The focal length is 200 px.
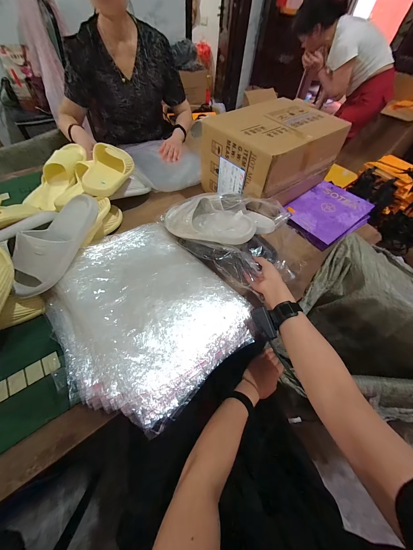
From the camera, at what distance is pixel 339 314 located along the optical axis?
0.58m

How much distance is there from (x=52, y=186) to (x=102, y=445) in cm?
95.6

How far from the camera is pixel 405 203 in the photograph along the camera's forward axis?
2.966ft

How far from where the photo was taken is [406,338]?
18.84 inches

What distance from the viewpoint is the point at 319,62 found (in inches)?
47.01

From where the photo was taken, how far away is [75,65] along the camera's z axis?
29.49 inches

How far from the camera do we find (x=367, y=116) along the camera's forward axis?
1.27m

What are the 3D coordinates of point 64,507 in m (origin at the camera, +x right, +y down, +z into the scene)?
(-0.491, 0.807, 0.700)

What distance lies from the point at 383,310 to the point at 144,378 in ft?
1.84

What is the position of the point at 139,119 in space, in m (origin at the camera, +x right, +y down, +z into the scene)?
(-0.303, -0.704, 0.916)

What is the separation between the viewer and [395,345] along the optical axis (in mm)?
509

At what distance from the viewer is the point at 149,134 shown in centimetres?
98.1

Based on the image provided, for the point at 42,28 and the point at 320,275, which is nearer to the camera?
the point at 320,275

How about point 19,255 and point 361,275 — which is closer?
point 19,255

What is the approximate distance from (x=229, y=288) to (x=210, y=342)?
152 mm

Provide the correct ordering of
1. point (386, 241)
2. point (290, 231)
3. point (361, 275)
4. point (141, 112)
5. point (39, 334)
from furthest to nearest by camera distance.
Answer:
point (386, 241)
point (141, 112)
point (290, 231)
point (361, 275)
point (39, 334)

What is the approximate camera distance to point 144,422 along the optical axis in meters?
0.31

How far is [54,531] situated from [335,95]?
7.603 feet

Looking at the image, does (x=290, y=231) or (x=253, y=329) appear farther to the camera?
(x=290, y=231)

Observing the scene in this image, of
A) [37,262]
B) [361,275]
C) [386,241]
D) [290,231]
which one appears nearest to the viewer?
[37,262]

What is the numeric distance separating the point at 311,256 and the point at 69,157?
0.79 m

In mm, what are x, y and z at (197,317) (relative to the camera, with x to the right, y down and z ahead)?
(-21, 94, 452)

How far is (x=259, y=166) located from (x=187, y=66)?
185.7cm
